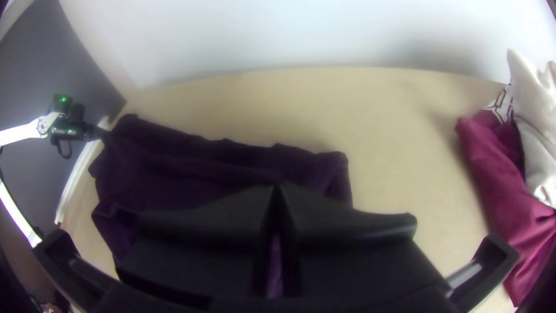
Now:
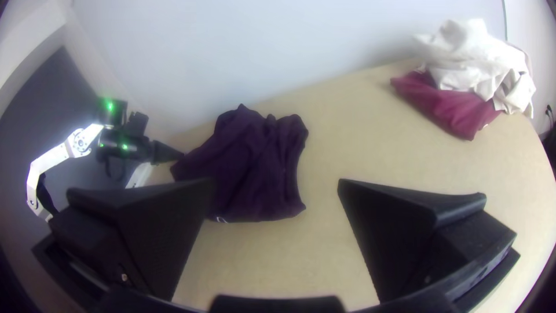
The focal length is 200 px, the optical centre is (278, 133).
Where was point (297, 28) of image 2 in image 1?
out of view
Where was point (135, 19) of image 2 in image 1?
out of view
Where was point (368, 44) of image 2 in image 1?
[411, 25]
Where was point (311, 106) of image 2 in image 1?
[286, 112]
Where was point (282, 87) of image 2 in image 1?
[262, 54]
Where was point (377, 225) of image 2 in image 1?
on the gripper
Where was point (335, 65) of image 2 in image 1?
[349, 40]
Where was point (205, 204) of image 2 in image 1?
on the gripper
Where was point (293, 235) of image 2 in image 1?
out of view
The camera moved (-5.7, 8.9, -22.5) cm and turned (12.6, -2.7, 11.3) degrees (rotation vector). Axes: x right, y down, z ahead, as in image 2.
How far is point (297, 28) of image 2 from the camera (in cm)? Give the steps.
Match in image 1: out of view, so can't triangulate
Depth by eye: about 54.5 cm
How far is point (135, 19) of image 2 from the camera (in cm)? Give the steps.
Match in image 1: out of view, so can't triangulate
Depth by eye: about 58.3 cm
